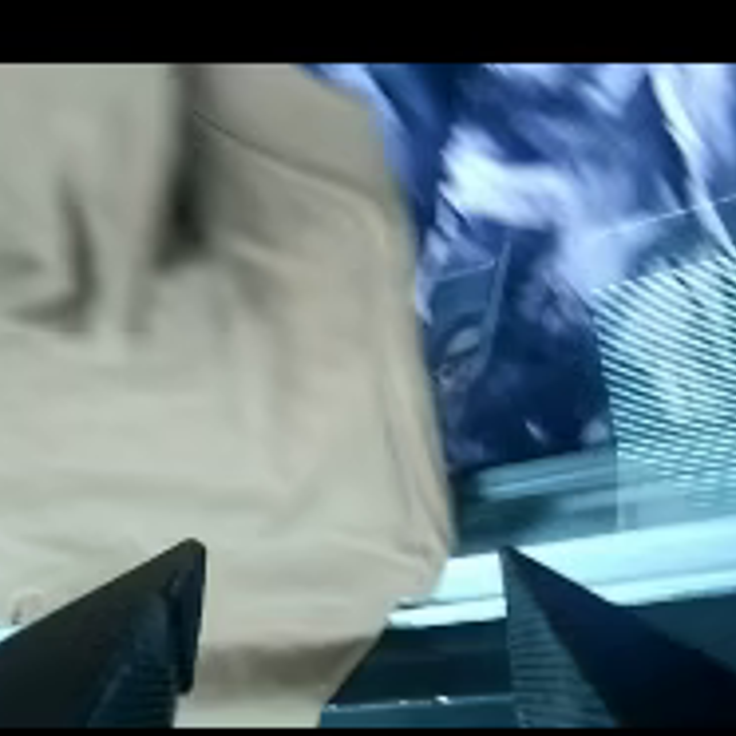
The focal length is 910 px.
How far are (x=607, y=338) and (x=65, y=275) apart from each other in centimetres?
16.7

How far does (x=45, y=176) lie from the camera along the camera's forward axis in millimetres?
256

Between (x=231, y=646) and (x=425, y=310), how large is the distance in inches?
8.17

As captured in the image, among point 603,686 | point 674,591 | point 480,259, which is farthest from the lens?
point 674,591

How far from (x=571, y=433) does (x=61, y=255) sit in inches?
6.83

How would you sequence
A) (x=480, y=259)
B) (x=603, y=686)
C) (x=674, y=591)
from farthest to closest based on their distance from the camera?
(x=674, y=591)
(x=480, y=259)
(x=603, y=686)

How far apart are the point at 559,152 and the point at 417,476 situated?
0.117 meters

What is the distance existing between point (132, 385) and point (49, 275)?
1.95 inches

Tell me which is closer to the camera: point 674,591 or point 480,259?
point 480,259

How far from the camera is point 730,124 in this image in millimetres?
227

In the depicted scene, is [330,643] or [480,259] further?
[330,643]

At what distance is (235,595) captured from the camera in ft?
1.236

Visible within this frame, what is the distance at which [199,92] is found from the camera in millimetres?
233

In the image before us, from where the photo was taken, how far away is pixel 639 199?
0.243m

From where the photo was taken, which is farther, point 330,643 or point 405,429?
point 330,643

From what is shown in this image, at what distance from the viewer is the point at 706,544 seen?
0.335m

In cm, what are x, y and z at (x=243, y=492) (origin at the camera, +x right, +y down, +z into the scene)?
(-4.6, 4.6, 33.0)

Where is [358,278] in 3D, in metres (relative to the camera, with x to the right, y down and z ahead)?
(-0.003, -0.026, 0.270)

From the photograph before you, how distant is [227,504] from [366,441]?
0.225ft

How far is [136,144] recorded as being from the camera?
0.805 feet

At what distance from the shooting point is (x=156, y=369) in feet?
1.007

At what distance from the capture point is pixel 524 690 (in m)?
0.150

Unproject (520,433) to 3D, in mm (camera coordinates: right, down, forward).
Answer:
(51, 22, 309)
